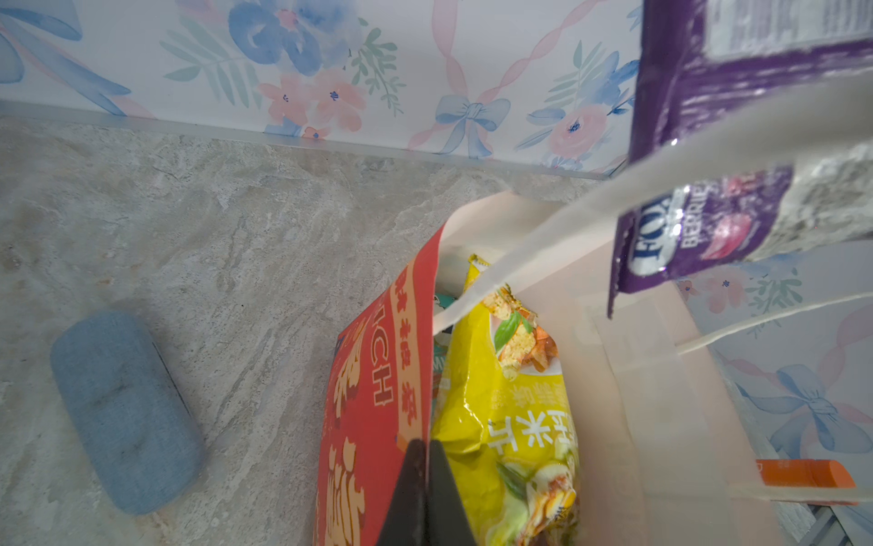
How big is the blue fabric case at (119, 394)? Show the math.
Physical size ~ 15.8 cm
Edge pixels: (82, 320), (171, 499)
Size in pixels = sqrt((171 - 82)**2 + (499 - 320)**2) = 200 px
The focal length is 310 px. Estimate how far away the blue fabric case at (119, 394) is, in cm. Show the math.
Distance = focal length * physical size / size in pixels = 310 * 15.8 / 200 = 24.5 cm
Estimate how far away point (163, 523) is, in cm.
24.3
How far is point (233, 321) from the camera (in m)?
0.32
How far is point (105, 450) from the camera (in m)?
0.23
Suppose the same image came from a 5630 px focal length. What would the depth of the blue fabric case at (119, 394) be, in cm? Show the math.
Distance = focal length * physical size / size in pixels = 5630 * 15.8 / 200 = 444.8 cm
